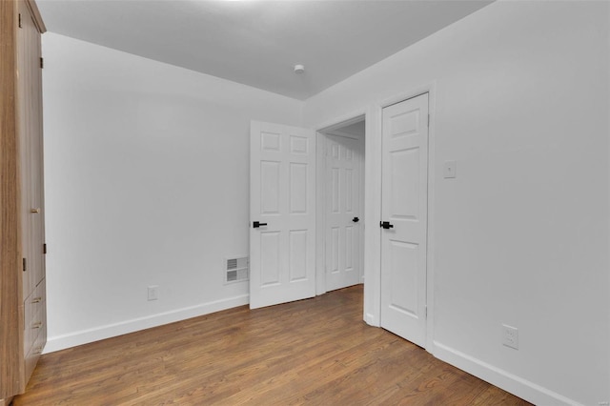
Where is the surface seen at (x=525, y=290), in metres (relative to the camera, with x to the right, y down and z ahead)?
(1.33, 0.52, 1.67)

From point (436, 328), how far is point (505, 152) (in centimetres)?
135

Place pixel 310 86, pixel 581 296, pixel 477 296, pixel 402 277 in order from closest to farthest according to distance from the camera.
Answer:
pixel 581 296 < pixel 477 296 < pixel 402 277 < pixel 310 86

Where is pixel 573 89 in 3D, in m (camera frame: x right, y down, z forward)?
(1.45, -0.62, 1.50)

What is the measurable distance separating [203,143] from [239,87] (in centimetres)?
79

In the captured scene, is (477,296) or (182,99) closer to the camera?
(477,296)

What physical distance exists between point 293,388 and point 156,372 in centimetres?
95

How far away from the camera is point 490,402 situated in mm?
1611

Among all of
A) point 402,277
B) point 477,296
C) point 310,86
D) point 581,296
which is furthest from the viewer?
point 310,86

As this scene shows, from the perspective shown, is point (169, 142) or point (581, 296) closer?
point (581, 296)

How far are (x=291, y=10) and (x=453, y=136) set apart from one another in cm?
144

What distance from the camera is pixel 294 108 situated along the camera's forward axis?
11.8ft

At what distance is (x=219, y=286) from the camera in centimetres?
298

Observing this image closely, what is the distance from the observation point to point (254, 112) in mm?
3234

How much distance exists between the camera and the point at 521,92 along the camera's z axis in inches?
66.3

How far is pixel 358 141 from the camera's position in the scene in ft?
12.6

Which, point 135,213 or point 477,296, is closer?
point 477,296

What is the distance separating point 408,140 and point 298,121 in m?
1.73

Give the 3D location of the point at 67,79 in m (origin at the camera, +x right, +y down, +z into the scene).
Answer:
(-1.93, -1.00, 2.25)

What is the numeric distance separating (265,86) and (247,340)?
2639mm

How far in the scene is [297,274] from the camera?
3.27m

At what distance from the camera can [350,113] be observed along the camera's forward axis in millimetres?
2871

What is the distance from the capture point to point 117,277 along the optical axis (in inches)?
96.3
